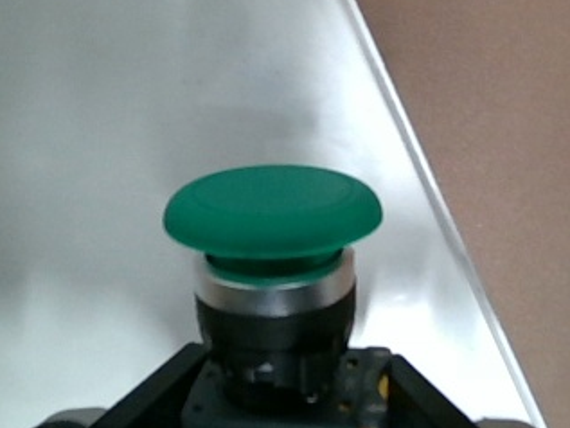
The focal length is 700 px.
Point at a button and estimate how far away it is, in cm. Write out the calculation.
Location: (272, 231)
Opposite edges: (164, 215), (382, 215)
Span in pixels = 382 - 164 = 218 px
True span ≈ 4.2 cm
Distance from the camera = focal length · true span / span in pixels = 700 · 4.2 / 218 = 13.5 cm
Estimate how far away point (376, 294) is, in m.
0.234
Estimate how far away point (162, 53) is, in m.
0.223
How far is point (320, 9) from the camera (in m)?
0.228
